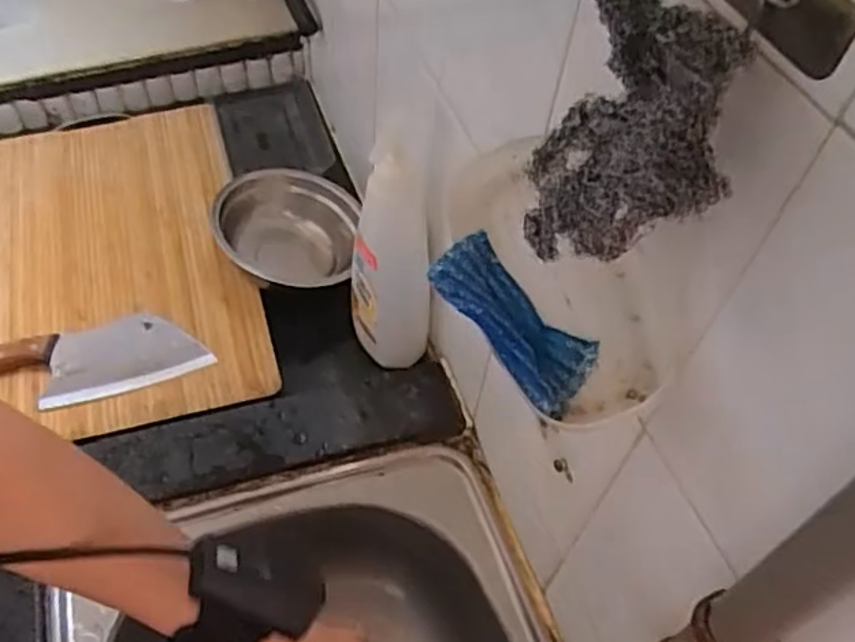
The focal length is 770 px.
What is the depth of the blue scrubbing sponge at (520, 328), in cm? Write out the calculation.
Endpoints: (442, 253), (580, 391)
Real size ≈ 9.6 cm
Apparent size = √((580 − 442)² + (391 − 253)²) = 195 px
Distance from the camera = focal length × real size / apparent size = 770 × 9.6 / 195 = 37.9 cm
